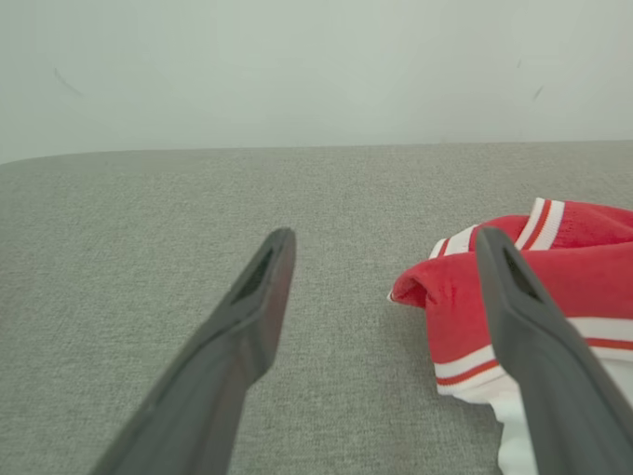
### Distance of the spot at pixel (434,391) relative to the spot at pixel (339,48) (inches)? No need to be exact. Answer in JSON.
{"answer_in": 17}

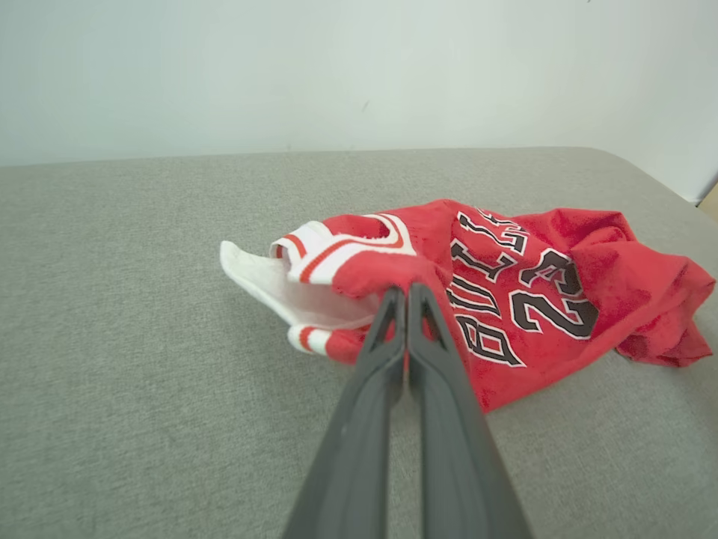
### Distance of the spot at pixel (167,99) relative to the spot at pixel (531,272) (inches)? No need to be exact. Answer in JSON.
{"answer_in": 19}

